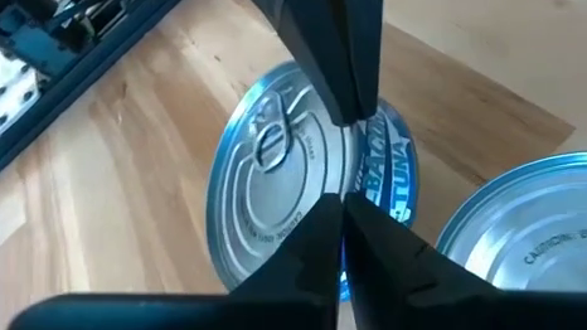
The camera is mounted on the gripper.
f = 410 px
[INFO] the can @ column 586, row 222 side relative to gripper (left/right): Right.
